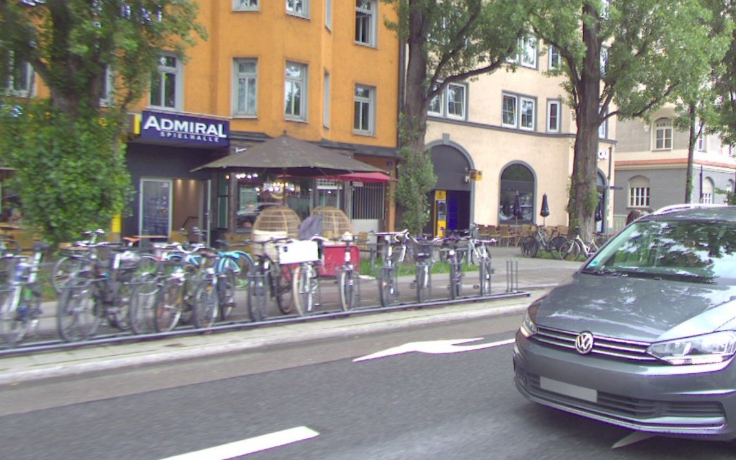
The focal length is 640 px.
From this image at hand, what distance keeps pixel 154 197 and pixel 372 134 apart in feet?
28.1

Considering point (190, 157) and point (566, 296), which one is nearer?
point (566, 296)

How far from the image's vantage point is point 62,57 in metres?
11.6

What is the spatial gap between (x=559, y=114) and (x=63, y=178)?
25059 mm

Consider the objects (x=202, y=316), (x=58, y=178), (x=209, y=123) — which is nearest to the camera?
(x=202, y=316)

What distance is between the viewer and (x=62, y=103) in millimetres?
11561

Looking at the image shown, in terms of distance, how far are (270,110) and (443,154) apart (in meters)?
9.16

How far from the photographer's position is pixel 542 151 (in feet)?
101

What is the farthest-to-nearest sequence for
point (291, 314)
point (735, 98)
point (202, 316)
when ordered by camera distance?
point (735, 98) > point (291, 314) > point (202, 316)

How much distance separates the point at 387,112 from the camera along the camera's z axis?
990 inches

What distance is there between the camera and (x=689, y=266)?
4833mm

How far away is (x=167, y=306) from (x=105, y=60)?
478 centimetres

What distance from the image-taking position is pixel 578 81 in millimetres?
21214

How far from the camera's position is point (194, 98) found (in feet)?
67.7

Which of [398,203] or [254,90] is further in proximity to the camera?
[254,90]

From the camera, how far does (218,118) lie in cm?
1944

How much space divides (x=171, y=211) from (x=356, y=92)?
825 cm

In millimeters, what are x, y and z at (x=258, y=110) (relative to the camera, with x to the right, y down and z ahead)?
(-3441, -3652, 20535)

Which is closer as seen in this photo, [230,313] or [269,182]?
[230,313]

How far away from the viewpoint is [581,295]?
477 centimetres

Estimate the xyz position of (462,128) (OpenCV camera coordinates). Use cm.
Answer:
(414, -425, 2761)

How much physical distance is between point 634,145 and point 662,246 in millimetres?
40532

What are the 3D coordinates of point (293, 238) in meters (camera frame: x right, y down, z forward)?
(-1.01, 0.11, 9.00)
